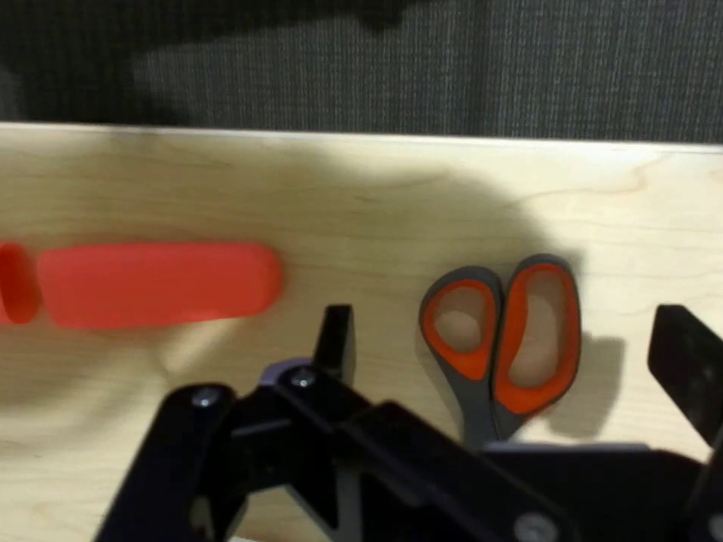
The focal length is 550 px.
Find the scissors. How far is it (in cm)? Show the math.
Pixel: (501, 403)
Endpoints: (483, 267), (538, 411)
Size in pixels = √((538 − 483)² + (411 − 267)²) = 154 px
Physical size ≈ 7.2 cm
Distance = focal length × physical size ÷ size in pixels = 550 × 7.2 ÷ 154 = 25.7 cm
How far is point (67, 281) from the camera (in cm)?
26.4
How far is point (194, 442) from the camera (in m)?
0.095
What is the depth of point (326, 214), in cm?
25.8
